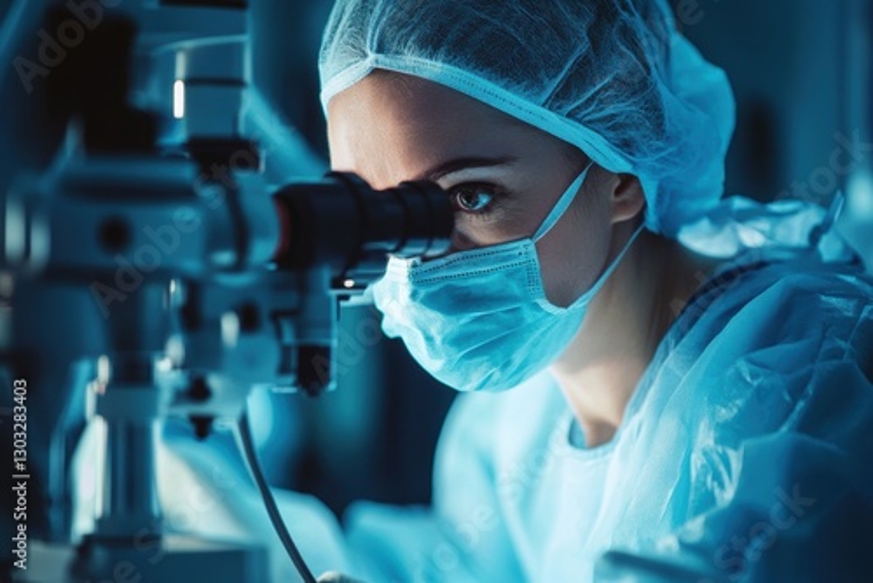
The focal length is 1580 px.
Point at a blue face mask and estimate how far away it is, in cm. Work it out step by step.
Pixel: (482, 311)
Opposite edges: (384, 332), (639, 231)
Apparent size = √((639 − 384)² + (332 − 231)²) = 274 px
Physical size ≈ 14.5 cm
Depth = focal length × physical size / apparent size = 1580 × 14.5 / 274 = 83.6 cm
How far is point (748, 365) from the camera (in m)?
0.764
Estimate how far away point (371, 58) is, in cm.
81.6
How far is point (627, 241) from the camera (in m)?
0.884
